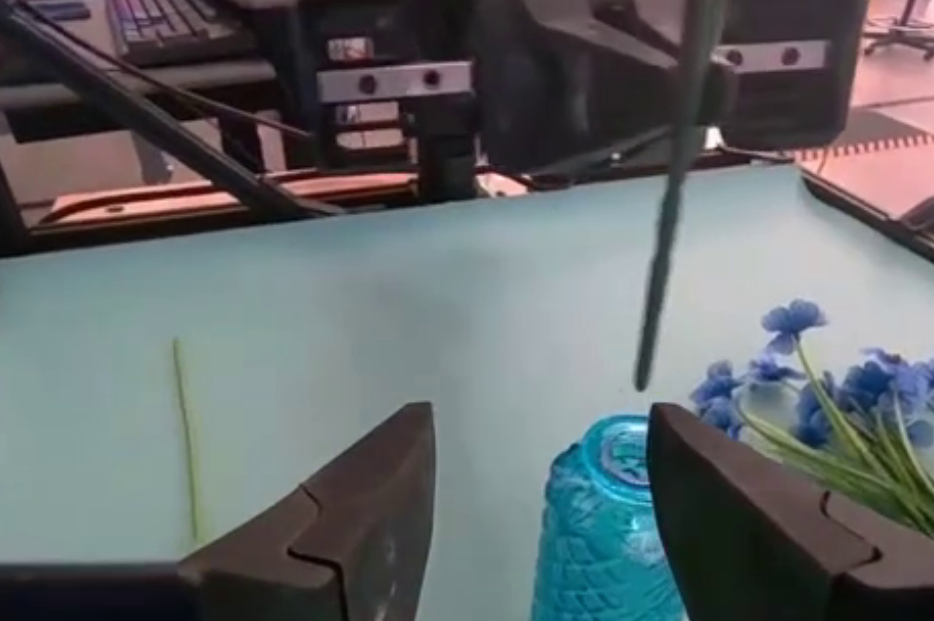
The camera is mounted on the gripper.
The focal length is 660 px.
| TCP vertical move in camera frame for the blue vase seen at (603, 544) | Down. |
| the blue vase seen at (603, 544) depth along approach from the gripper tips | 58 mm. |
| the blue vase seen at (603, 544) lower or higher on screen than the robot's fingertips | Lower. |
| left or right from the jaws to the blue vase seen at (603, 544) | Right. |
